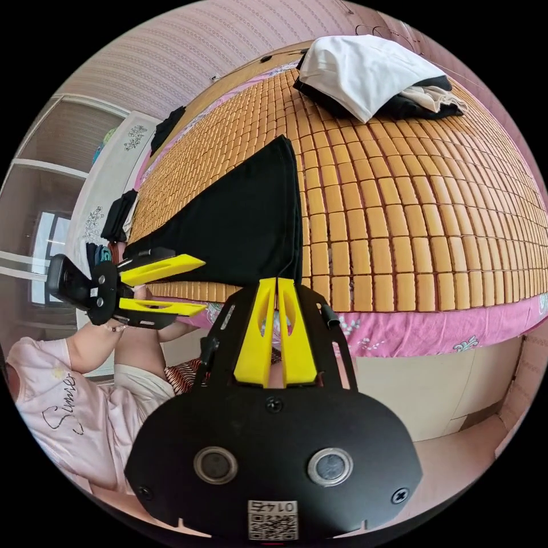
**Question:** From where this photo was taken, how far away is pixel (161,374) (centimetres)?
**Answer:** 38 cm

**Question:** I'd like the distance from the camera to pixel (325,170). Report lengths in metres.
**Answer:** 0.18 m

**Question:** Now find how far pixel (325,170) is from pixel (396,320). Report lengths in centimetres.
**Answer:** 20 cm

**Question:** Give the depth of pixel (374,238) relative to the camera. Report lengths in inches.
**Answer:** 6 in

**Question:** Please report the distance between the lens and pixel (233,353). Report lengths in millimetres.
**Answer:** 66 mm

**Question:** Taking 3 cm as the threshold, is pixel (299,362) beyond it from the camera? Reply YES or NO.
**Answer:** YES

